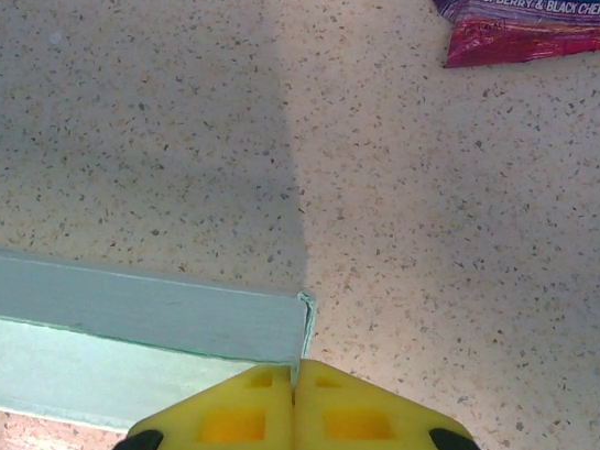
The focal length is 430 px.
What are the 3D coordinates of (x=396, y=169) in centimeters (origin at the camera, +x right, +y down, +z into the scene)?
(5.2, -3.0, 23.5)

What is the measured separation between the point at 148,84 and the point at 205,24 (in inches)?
1.98

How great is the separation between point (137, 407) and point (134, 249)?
128 mm

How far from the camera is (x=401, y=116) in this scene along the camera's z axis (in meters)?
0.24

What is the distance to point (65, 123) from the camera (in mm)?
240

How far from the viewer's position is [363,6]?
10.15 inches

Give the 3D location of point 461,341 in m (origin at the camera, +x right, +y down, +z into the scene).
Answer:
(0.080, 0.058, 0.215)

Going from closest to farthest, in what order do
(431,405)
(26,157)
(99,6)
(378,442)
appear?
1. (378,442)
2. (431,405)
3. (26,157)
4. (99,6)

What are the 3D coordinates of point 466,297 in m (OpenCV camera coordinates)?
(0.084, 0.037, 0.220)

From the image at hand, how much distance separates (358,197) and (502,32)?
11.4cm

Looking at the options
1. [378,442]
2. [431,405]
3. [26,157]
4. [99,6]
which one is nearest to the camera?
[378,442]

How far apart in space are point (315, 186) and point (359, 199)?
0.02 m

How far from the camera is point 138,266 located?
0.22m

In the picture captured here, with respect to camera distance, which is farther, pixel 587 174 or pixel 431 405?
pixel 587 174

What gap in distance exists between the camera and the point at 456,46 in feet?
0.77

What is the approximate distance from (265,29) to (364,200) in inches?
4.69

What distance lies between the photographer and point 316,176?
23.4 centimetres

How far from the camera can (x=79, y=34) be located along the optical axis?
25.3cm

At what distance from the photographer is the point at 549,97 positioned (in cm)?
24.5

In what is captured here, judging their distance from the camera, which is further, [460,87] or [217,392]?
[460,87]

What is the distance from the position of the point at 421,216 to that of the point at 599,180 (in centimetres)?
9.9

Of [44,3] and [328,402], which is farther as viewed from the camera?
[44,3]

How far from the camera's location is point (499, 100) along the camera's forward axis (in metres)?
0.24
